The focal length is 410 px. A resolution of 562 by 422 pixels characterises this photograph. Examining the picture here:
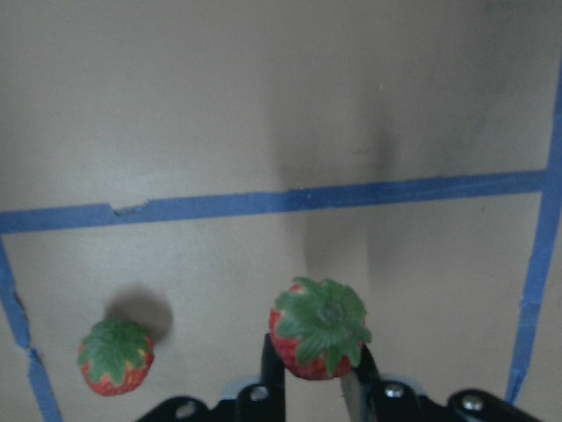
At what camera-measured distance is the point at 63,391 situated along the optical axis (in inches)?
7.96

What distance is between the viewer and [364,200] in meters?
0.17

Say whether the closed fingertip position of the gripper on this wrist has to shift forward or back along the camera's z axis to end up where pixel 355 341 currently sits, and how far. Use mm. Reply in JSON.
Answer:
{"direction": "back", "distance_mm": 41}

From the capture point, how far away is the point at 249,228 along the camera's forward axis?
17.5cm

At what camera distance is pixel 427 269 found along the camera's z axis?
186 millimetres

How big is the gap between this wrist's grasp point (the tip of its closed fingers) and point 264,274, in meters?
0.04

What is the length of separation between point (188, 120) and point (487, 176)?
0.411ft

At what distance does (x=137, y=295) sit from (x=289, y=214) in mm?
79

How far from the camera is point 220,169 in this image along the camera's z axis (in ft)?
0.54

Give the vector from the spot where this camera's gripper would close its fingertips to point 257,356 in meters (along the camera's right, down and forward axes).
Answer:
(-0.024, 0.012, 0.038)

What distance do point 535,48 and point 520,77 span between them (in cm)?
1.1

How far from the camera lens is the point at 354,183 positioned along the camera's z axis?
170 mm

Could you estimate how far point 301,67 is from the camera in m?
0.15

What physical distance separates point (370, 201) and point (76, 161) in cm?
12.1

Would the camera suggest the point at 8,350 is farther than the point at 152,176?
Yes

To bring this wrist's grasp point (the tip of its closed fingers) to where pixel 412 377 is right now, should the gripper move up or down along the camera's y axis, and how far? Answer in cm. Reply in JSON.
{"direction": "down", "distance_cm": 2.6}

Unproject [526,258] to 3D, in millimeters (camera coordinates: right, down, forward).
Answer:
(111, 21, 185)

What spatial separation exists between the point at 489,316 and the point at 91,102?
199 mm

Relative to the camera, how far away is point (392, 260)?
18.3 centimetres

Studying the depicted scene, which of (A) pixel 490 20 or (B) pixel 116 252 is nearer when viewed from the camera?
(A) pixel 490 20

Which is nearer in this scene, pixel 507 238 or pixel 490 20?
pixel 490 20

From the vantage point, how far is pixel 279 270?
183 mm

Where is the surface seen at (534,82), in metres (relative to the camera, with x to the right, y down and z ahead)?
(0.099, -0.051, 0.159)

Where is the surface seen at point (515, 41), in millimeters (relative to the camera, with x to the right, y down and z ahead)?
(88, -65, 153)

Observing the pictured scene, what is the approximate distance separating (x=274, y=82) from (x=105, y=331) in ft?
0.40
